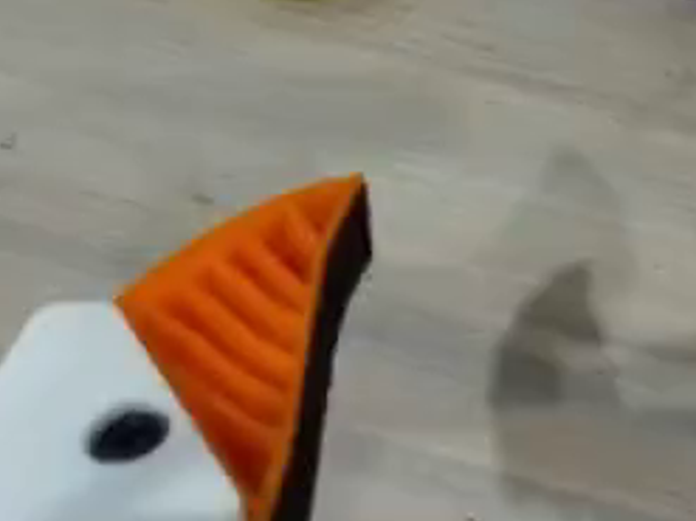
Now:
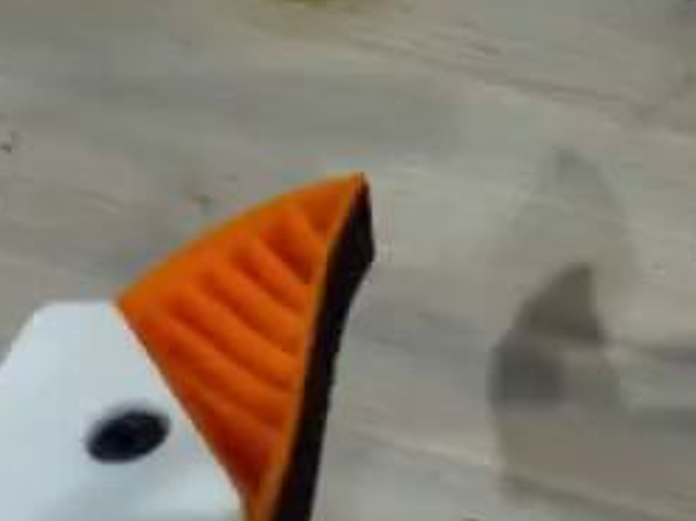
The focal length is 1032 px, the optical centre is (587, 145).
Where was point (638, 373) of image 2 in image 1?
[638, 372]
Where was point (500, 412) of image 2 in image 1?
[499, 412]
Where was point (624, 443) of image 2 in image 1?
[623, 443]
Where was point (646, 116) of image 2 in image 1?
[646, 116]
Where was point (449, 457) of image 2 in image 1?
[448, 457]
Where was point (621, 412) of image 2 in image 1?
[620, 412]
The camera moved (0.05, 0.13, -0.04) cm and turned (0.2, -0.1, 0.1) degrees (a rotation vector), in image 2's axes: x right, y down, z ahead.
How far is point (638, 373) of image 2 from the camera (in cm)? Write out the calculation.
Match in image 1: (638, 372)
Lens distortion: small
Corrected for the turn = (638, 372) rotated by (-0.2, 0.1, -0.1) degrees = (640, 376)
Disparity in y = 376 - 373 = 3 px, too small to triangulate
Depth by eye ≈ 40.4 cm
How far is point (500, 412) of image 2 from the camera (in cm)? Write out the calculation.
Match in image 1: (499, 412)
Lens distortion: small
Corrected for the turn = (499, 412) rotated by (-0.2, 0.1, -0.1) degrees = (501, 416)
Disparity in y = 416 - 412 = 4 px, too small to triangulate
Depth by eye ≈ 40.3 cm
